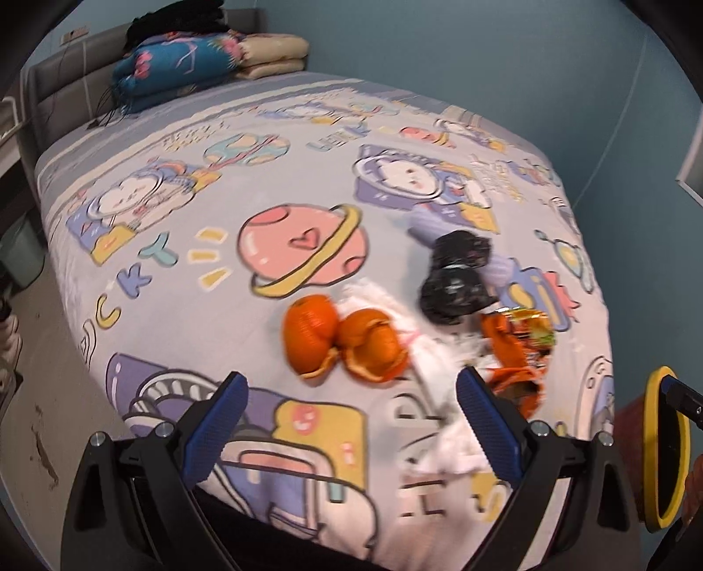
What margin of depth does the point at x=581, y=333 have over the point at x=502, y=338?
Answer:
59 mm.
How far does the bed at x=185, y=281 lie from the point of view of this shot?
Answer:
241 mm.
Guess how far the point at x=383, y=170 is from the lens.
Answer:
456 mm.
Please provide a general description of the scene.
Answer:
The photo shows a bed with a pale sheet covered in cartoon prints, set against blue-green walls. Orange peels, a crumpled black plastic bag, white tissue-like material and a shiny orange wrapper lie on it, with folded bedding at the far end. Two dark gripper fingers with blue pads are visible at the bottom, and a yellow-rimmed bin stands at the right.
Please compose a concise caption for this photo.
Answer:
A robotic gripper faces orange peels and discarded packaging on a cartoon-patterned bed.
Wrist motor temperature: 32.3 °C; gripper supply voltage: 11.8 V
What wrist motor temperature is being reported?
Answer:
The reported wrist motor temperature is 32.3 °C.
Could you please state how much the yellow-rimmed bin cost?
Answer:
The price of the bin cannot be determined from the photo.
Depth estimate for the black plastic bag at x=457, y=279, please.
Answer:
242 mm.
